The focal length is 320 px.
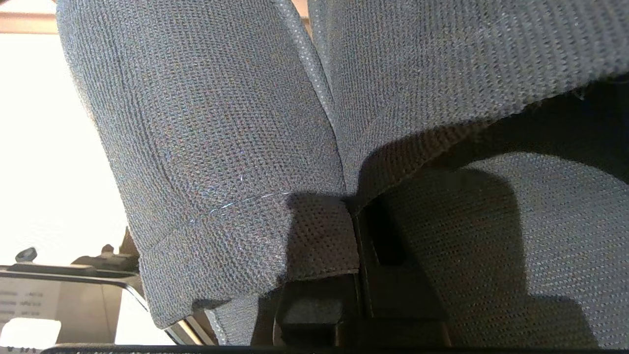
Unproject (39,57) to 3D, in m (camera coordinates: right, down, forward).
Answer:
(-0.557, -0.244, 0.641)

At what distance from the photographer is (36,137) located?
624mm

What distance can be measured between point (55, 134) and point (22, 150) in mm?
68

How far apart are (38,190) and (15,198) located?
0.045 m

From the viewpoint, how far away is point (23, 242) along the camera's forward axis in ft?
1.982

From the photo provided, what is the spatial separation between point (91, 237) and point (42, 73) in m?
0.351

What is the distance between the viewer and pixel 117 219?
60.9 cm

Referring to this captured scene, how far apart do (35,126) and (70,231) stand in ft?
0.733

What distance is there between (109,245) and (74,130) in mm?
242

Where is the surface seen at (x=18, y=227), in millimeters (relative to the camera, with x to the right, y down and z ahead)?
(-565, 95, 606)

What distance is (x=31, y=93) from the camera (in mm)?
633

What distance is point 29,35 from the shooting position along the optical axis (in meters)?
0.643

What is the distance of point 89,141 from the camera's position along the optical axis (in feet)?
2.052

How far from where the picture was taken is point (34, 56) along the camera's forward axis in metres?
0.641

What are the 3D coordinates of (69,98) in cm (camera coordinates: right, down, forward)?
(-49.6, -16.2, 64.1)

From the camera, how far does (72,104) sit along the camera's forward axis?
2.088 ft

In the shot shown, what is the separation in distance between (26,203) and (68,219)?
89 mm

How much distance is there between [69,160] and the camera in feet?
2.032
